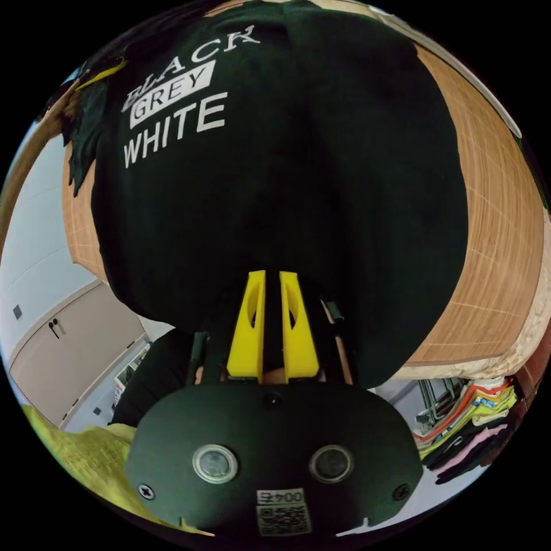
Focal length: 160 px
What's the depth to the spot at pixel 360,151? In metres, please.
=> About 0.100 m
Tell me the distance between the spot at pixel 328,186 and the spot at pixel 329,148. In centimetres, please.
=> About 3.8 cm
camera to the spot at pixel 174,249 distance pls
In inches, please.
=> About 7.4 in
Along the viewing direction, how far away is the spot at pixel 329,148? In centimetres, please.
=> About 11.0 cm
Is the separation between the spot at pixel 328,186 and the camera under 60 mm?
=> No
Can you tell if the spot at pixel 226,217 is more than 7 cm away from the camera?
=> Yes
